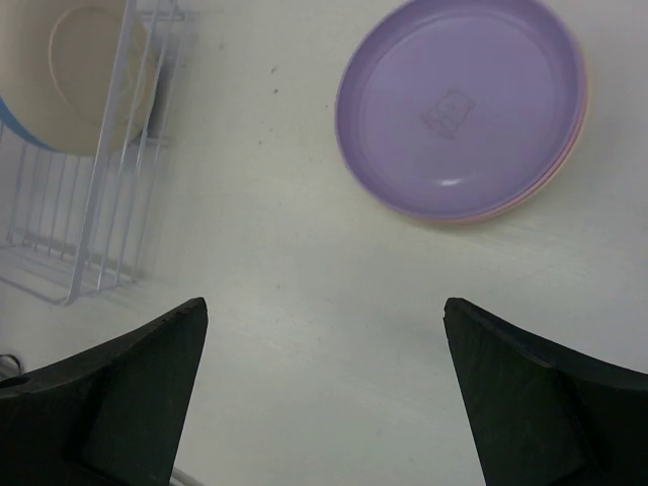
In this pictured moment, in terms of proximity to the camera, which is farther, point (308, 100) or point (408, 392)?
point (308, 100)

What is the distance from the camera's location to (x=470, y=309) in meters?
0.126

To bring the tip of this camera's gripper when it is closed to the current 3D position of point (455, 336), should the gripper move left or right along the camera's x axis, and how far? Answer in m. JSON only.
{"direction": "right", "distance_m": 0.046}

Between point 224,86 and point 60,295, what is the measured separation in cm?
40.3

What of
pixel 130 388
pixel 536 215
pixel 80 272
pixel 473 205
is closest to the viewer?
pixel 130 388

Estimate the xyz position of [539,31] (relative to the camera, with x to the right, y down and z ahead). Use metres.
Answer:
(0.173, -0.176, 0.324)

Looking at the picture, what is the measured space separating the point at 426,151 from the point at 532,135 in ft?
0.286

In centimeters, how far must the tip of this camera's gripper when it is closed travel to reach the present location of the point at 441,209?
22.7

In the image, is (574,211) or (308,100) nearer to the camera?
(574,211)

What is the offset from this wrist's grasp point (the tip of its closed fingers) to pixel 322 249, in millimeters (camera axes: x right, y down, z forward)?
(-5, -19, 293)

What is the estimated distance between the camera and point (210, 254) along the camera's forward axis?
0.499 m

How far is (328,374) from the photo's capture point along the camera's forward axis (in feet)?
1.418

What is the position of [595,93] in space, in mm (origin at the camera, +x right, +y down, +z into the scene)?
(237, -135, 349)

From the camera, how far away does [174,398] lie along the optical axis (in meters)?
0.117

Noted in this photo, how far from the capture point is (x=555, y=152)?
0.311m

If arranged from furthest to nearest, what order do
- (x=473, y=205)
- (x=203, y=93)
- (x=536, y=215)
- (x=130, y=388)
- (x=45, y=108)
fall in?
1. (x=203, y=93)
2. (x=45, y=108)
3. (x=536, y=215)
4. (x=473, y=205)
5. (x=130, y=388)

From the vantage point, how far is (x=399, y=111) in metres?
0.374

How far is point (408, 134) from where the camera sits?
37.0cm

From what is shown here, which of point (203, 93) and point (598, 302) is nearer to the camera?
point (598, 302)

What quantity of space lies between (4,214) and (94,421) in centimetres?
77.3

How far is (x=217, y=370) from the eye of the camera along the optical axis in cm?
48.7

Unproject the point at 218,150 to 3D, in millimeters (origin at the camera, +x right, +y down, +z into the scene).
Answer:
(-140, -120, 502)

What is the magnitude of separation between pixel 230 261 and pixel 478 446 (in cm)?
40.7

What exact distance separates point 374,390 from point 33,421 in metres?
0.382

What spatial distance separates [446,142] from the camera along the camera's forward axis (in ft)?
1.179

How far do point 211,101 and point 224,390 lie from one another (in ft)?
1.191

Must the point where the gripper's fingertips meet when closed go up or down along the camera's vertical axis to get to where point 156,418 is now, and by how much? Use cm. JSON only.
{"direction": "down", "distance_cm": 2.3}
